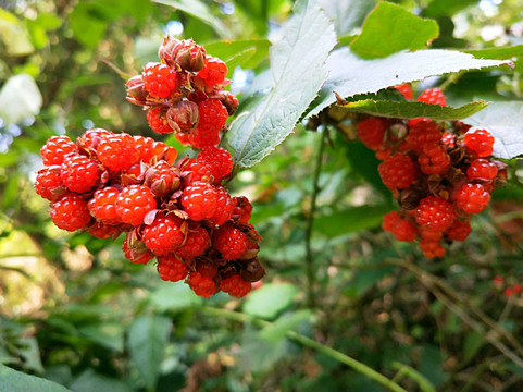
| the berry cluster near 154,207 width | 4.1 cm |
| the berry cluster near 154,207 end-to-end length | 7.6 cm |
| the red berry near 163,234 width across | 1.2 cm |
